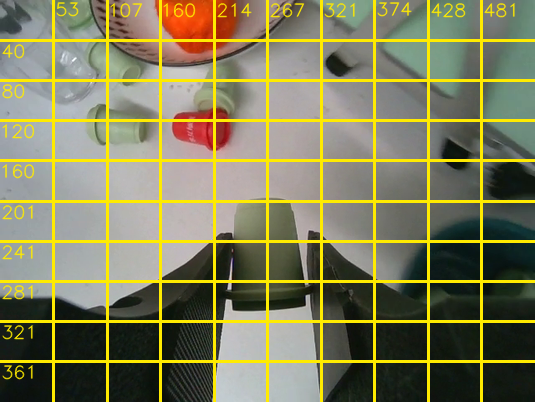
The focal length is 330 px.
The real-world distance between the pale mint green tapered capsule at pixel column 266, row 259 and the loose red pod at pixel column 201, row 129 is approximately 0.17 m.
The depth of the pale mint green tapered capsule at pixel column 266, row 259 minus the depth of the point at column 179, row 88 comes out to -0.19 m.
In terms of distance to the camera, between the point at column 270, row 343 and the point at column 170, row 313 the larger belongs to the point at column 270, row 343.
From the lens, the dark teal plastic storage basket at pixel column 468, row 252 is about 0.24 m away.
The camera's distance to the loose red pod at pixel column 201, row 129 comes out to 0.27 m.
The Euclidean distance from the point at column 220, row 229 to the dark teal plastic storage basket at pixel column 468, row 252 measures 0.19 m.
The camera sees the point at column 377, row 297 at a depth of 0.08 m.
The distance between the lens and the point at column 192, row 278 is 0.09 m.
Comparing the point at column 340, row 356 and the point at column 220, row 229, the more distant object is the point at column 220, row 229.
